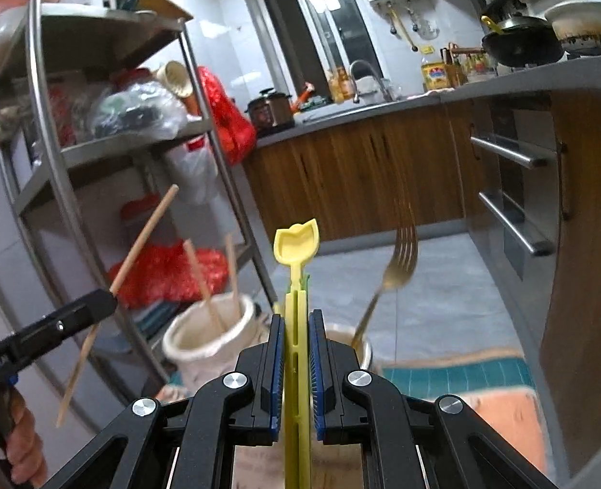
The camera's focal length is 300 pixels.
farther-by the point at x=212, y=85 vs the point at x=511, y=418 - 1.14 m.
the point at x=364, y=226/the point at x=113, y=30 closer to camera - The point at x=113, y=30.
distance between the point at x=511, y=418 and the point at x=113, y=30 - 1.05 m.
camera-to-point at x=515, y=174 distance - 0.63 m.
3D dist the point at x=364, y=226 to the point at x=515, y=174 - 1.06 m.
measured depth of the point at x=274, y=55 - 1.93 m.
